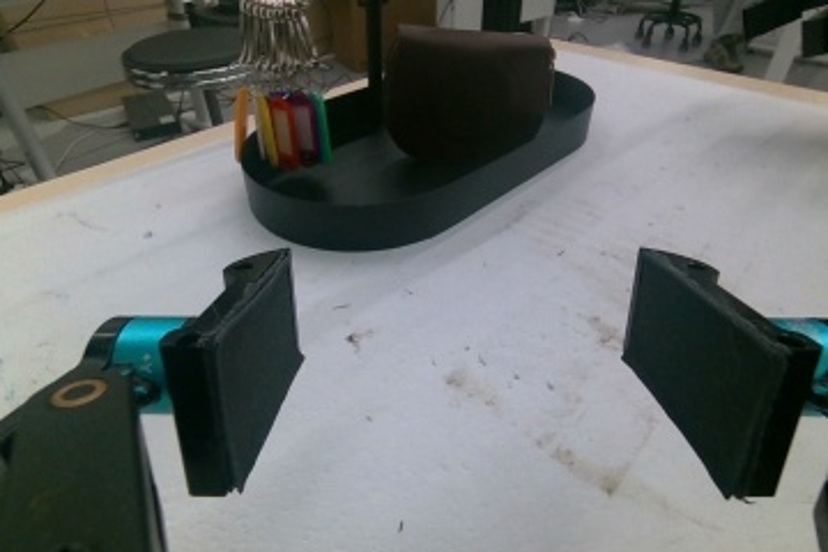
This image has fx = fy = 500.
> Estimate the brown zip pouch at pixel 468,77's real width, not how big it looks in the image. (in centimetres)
Maybe 10.6 cm.
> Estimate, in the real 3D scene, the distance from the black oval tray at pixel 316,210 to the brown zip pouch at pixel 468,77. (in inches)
5.3 in or so.
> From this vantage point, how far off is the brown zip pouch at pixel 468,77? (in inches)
Around 12.4 in.
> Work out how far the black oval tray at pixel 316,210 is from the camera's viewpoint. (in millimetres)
Its depth is about 264 mm.
